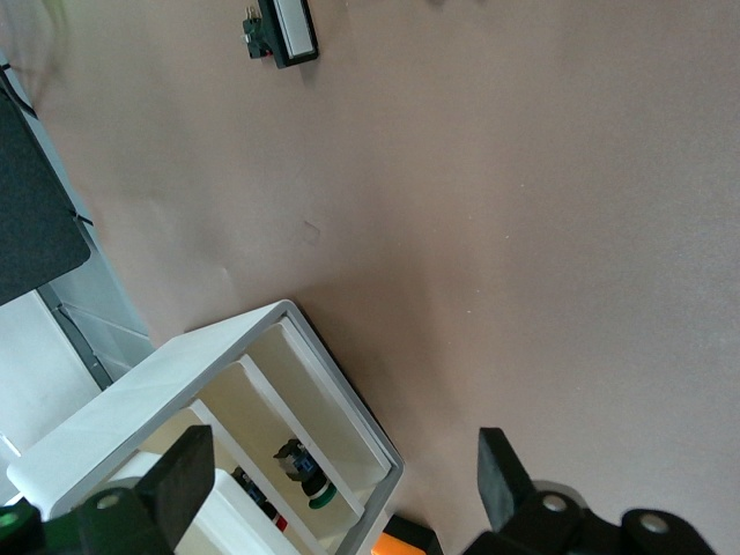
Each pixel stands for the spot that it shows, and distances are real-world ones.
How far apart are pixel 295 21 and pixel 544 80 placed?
178mm

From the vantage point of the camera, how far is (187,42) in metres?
0.408

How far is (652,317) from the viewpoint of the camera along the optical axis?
0.306 m

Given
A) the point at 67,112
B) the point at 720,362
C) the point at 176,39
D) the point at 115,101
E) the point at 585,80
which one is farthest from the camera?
the point at 67,112

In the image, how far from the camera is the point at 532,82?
27.2 centimetres

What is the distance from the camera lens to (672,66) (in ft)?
0.759

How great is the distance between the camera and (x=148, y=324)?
2.717ft

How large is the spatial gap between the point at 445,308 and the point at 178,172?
1.152 feet

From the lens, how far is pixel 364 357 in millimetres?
513

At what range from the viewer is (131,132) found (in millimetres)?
533

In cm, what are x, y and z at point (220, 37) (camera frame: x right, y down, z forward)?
(-13.3, -21.2, 38.5)

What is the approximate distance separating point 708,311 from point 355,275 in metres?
0.287

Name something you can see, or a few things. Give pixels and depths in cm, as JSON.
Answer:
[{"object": "green-capped button", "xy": [308, 474], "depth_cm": 50.6}]

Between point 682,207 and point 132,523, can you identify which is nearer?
point 132,523

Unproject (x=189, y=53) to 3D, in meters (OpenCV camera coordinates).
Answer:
(-0.172, -0.214, 0.415)

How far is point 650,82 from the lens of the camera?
0.787 feet

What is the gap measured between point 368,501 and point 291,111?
460 mm

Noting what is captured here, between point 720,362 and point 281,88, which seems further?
point 281,88
